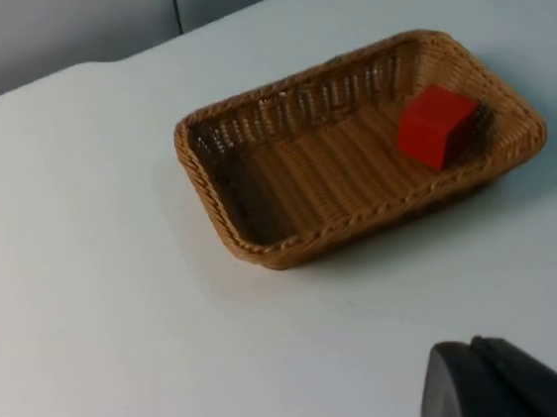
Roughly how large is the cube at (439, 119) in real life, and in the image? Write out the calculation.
True size ≈ 7.1 cm
Endpoints: (419, 160), (453, 92)
Apparent size = √((453 − 419)² + (160 − 92)²) = 76 px
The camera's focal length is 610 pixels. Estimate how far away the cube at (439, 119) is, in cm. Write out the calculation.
Distance from the camera = focal length × true size / apparent size = 610 × 7.1 / 76 = 57.0 cm
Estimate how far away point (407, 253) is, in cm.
53.2
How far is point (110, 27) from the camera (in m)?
0.789
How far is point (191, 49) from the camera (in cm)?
76.8
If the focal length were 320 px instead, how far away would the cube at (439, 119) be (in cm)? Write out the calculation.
Distance from the camera = focal length × true size / apparent size = 320 × 7.1 / 76 = 29.9 cm
